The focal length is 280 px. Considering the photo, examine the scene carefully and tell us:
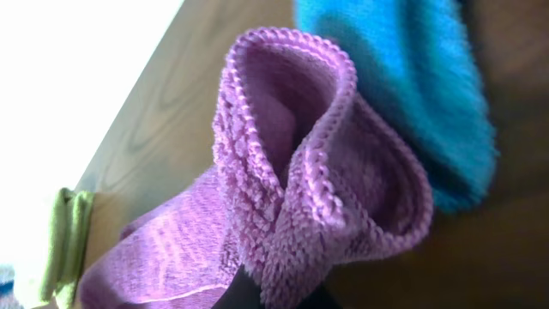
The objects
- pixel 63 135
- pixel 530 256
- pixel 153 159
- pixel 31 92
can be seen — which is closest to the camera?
pixel 530 256

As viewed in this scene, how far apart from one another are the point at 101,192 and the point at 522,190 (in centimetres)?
46.4

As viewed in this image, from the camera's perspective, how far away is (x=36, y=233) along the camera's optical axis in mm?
410

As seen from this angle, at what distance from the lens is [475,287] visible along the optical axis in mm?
75

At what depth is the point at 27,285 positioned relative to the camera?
0.39 m

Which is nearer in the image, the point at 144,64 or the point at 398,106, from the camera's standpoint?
the point at 398,106

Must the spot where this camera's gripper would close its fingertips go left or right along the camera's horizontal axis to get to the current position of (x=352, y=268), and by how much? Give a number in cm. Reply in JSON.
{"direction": "right", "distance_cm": 3.0}

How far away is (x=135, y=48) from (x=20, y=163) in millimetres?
391

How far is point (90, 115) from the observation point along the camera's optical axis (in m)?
0.46

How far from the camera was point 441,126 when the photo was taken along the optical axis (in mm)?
76

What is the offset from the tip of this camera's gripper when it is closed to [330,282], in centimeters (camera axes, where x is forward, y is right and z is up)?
(1.4, 2.3, -1.6)

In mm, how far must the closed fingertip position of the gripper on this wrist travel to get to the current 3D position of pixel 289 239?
35

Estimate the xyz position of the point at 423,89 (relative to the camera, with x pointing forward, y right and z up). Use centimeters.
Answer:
(7.9, 4.3, 1.8)

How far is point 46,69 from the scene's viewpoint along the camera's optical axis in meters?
0.38

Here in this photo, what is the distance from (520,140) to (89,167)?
1.943 feet

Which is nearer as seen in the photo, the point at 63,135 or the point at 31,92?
the point at 31,92

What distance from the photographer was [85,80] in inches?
15.96

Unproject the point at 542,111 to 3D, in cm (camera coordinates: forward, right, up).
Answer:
(7.2, 7.1, 1.1)

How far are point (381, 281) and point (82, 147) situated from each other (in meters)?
0.59

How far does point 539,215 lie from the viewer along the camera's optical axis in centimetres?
6.9

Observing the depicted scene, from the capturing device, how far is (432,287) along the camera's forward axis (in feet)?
0.27

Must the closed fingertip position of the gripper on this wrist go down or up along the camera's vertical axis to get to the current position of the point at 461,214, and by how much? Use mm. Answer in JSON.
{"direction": "up", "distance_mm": 17}

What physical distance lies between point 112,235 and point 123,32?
253 mm

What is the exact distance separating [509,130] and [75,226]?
498 mm

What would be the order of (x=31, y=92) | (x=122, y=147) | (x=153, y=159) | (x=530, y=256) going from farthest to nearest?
(x=31, y=92), (x=122, y=147), (x=153, y=159), (x=530, y=256)

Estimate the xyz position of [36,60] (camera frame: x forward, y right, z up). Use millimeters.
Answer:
(370, -316, 124)

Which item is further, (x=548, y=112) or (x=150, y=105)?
(x=150, y=105)
